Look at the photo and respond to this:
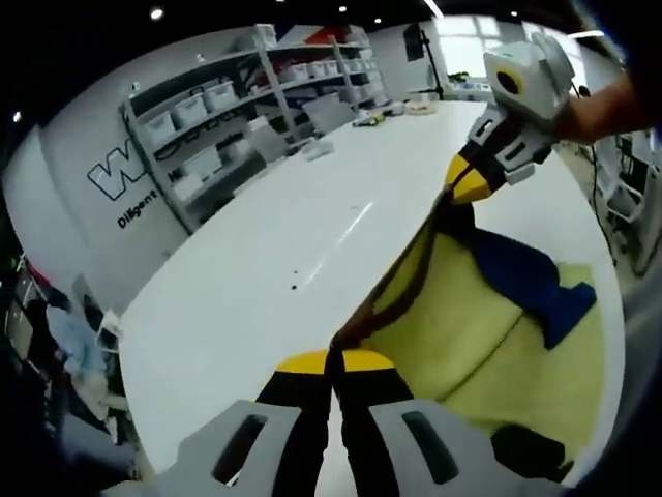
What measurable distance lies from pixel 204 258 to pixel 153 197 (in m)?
1.92

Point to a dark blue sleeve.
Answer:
[529,285]

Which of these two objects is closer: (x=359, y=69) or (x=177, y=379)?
(x=177, y=379)

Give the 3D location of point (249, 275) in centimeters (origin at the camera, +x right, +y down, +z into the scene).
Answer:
(-17.1, 5.7, 41.5)

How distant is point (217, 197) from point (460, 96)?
3.49m

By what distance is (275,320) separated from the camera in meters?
0.32

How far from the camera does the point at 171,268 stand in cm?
57.0

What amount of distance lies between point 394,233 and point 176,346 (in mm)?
484

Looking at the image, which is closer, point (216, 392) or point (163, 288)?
point (216, 392)

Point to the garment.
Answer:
(398, 285)

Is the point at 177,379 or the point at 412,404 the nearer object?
the point at 412,404

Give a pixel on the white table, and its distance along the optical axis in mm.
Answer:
(259, 279), 400 mm

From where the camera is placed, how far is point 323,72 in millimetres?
2380

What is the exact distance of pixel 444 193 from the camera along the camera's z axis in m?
0.19

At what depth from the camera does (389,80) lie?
151.89 inches

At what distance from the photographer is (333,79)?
9.522 ft

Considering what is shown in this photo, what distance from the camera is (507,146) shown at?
140 mm

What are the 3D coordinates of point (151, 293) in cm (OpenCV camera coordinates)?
(-58.6, 14.6, 50.7)

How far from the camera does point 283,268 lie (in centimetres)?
40.2

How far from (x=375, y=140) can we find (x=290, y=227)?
1.912ft
